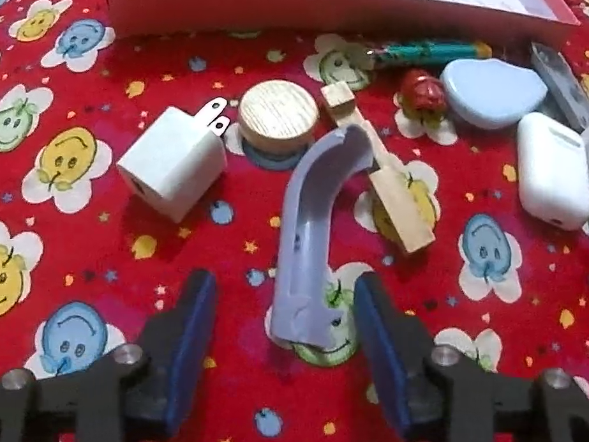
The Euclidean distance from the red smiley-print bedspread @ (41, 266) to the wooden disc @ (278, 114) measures 4.2in.
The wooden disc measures 1.2in across.
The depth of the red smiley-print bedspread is 4.8in.
